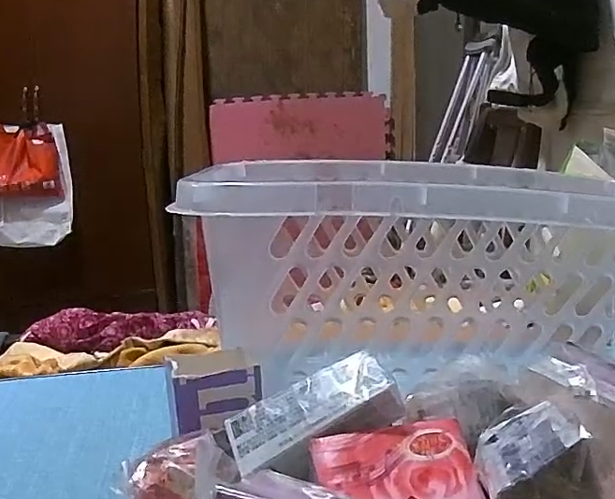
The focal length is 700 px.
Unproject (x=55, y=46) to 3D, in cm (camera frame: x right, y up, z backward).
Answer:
(-88.9, 76.1, -230.7)

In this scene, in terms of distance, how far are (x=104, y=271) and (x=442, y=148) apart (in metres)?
1.24

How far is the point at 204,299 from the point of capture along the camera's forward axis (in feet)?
8.67

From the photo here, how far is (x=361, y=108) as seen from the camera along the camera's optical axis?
2.90 m

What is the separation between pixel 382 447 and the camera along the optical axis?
8.98 inches

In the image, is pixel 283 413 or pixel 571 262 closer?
pixel 283 413

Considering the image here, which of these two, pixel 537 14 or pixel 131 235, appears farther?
pixel 131 235

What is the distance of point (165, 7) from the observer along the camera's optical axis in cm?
264.9

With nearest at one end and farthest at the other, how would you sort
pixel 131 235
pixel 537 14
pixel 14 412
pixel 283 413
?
pixel 283 413 → pixel 14 412 → pixel 537 14 → pixel 131 235

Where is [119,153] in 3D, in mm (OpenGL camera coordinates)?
(-658, 360, -2398)

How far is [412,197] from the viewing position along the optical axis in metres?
0.30

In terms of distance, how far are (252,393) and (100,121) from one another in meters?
2.26

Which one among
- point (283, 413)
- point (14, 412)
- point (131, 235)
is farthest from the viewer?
point (131, 235)

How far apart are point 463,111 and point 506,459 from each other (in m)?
1.87

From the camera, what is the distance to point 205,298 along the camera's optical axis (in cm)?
264.2

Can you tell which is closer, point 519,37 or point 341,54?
point 519,37

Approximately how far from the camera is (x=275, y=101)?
9.362 ft

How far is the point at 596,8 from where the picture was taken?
1348mm

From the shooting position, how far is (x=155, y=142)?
2.56 metres

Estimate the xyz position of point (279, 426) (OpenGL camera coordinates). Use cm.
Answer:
(-1.1, -6.3, -24.7)

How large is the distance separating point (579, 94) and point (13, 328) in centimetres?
202.8

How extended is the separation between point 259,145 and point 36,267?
1007 mm

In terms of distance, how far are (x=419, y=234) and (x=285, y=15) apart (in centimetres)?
276.0
